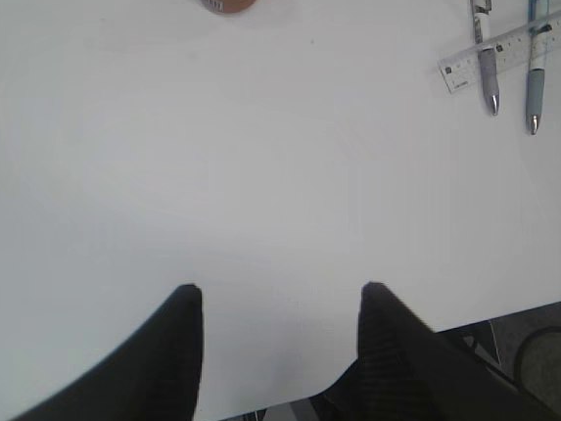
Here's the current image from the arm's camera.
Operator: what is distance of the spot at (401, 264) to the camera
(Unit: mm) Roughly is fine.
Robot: 401 mm
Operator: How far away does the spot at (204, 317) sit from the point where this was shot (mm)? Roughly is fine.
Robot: 380 mm
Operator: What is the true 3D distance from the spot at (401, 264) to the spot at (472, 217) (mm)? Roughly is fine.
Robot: 73 mm
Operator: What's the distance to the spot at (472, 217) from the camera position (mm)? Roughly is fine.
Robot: 410 mm
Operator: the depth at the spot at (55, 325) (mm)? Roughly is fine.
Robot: 365 mm
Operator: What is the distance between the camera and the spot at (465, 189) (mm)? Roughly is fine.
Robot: 410 mm
